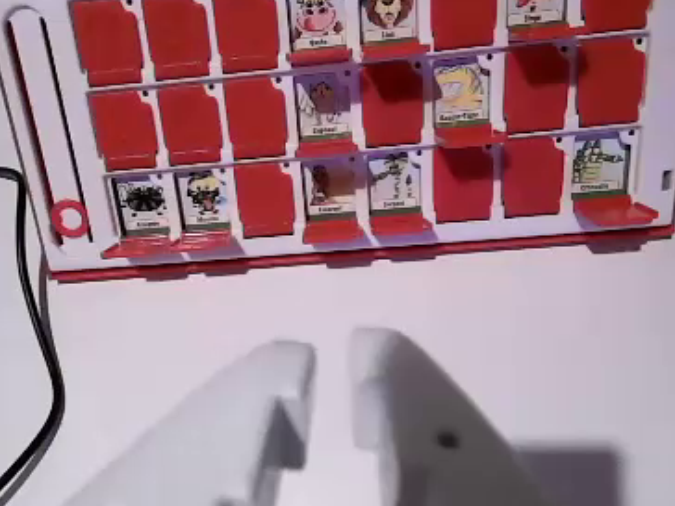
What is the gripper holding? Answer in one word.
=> Nothing
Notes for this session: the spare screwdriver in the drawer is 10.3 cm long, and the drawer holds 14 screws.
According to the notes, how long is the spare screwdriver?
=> 10.3 cm
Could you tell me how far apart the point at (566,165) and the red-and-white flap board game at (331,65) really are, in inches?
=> 4.6 inches
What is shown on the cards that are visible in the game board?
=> The visible cards have cartoon-style pictures with a small name label below each one.
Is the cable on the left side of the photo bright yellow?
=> No, the cable on the left is black.
